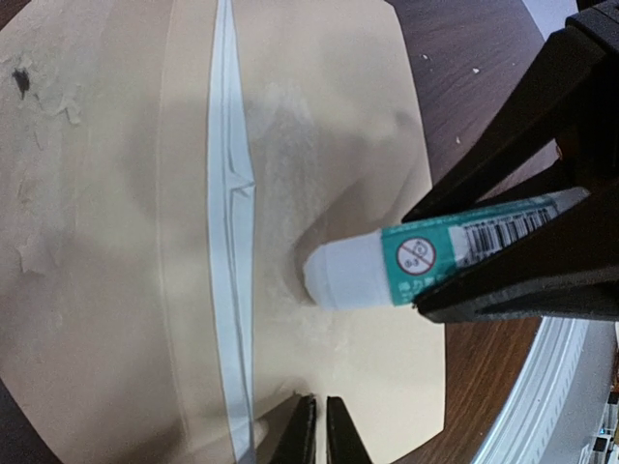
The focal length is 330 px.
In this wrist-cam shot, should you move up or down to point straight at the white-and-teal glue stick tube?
up
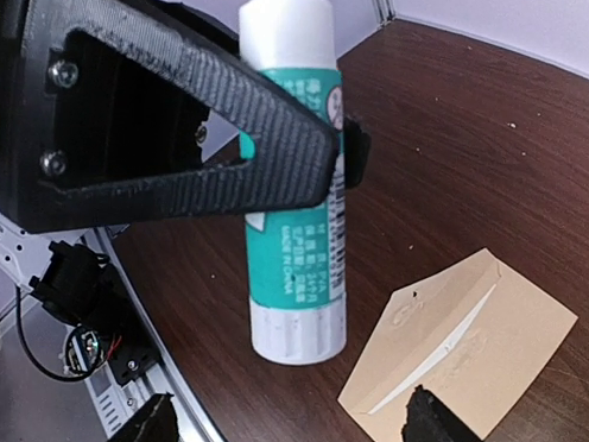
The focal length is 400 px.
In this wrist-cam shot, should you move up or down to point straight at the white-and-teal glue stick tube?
up
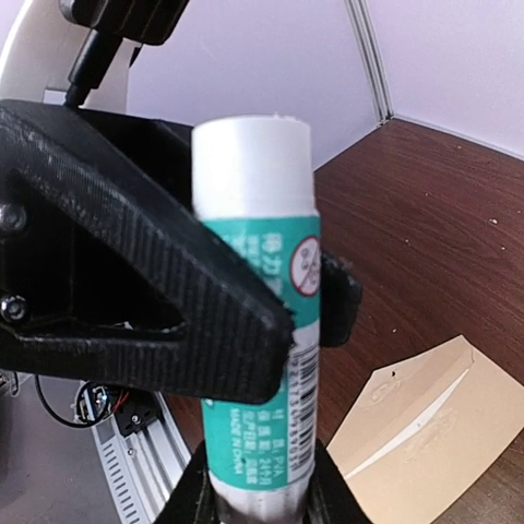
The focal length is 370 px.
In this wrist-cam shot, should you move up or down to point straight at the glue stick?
up
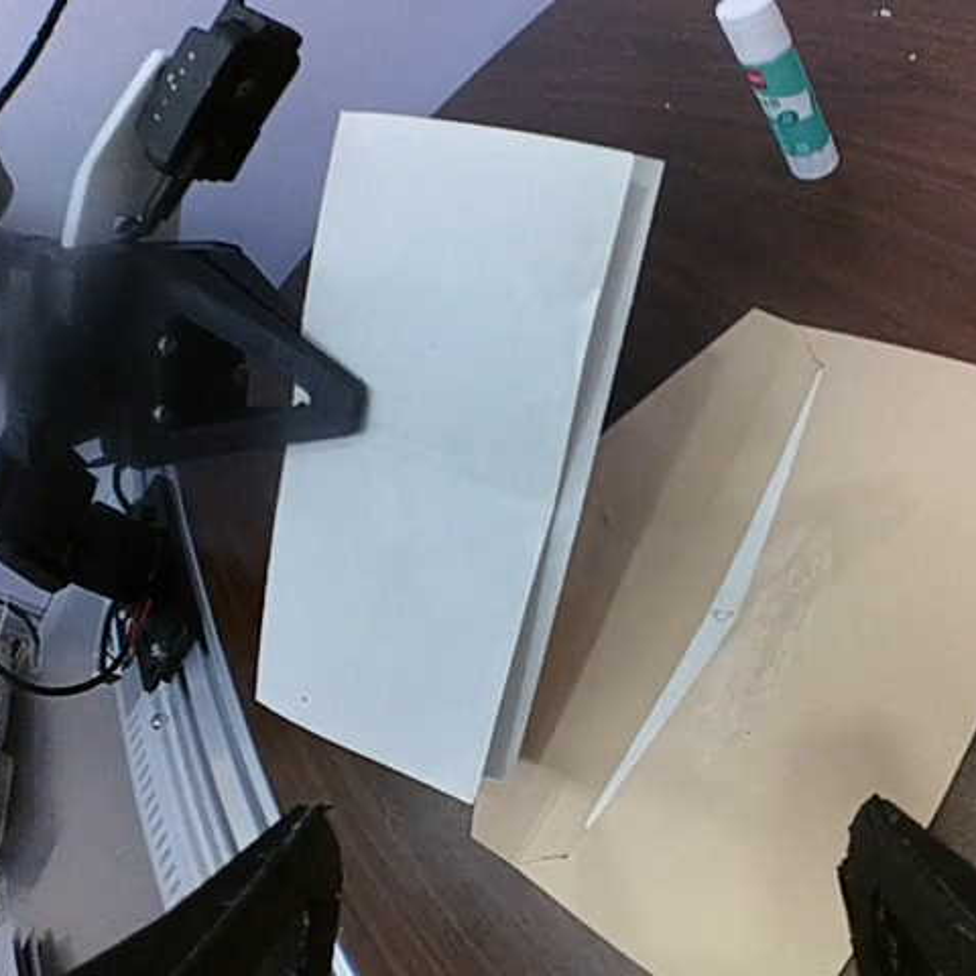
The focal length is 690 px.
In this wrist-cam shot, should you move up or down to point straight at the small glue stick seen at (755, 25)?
up
